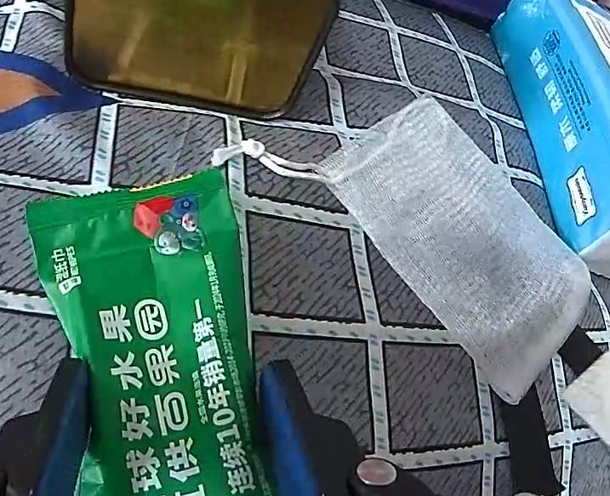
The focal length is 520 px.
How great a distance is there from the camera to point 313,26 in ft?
0.49

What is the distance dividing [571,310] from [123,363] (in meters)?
0.17

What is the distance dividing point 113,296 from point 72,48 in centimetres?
9.0

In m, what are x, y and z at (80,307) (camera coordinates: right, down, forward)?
(-0.053, 0.015, 0.117)

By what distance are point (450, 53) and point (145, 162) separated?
0.594 ft

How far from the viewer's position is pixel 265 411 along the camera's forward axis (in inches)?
4.38

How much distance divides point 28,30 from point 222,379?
0.15 meters

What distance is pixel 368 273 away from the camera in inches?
6.73

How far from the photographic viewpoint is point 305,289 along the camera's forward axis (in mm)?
157

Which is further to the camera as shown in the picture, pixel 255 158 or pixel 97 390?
pixel 255 158

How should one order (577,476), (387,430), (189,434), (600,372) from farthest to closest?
(600,372) > (577,476) > (387,430) > (189,434)

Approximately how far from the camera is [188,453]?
10.7cm

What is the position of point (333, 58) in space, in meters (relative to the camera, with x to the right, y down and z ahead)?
(0.015, -0.083, 0.222)

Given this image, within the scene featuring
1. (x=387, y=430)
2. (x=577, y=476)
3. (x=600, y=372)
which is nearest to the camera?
(x=387, y=430)

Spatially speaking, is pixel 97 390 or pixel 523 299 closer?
pixel 97 390

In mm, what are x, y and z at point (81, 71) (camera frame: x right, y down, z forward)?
(-75, -61, 161)

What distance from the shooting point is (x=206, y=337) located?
118 mm

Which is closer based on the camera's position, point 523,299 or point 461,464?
point 461,464

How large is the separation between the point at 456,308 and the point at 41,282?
0.13 metres

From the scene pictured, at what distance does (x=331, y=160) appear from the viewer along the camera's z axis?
0.18 m

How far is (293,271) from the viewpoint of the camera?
0.16m

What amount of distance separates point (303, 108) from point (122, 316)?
11.4cm

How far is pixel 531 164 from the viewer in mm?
241
